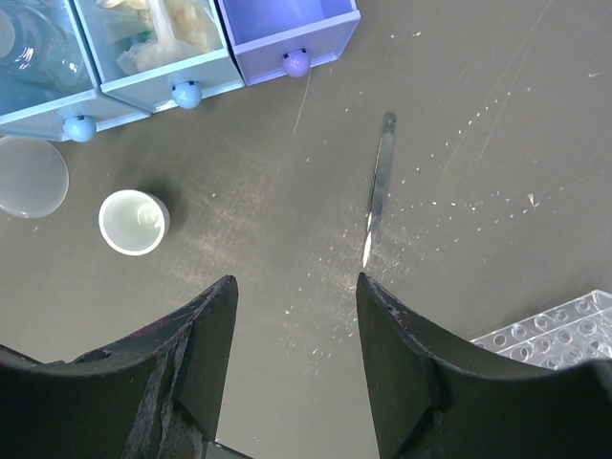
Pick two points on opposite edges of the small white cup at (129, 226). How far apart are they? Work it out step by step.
True size ~ 4.6 cm
Edges: (117, 251), (146, 193)
Size in the image = sqrt((146 - 117)**2 + (251 - 193)**2) = 65 px
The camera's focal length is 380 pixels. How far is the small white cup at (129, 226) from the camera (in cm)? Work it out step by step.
Distance from the camera = focal length * true size / size in the image = 380 * 4.6 / 65 = 26.9 cm
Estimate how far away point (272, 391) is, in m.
0.321
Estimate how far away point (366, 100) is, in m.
0.288
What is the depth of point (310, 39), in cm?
22.2
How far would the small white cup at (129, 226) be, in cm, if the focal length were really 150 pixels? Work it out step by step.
Distance from the camera = focal length * true size / size in the image = 150 * 4.6 / 65 = 10.6 cm
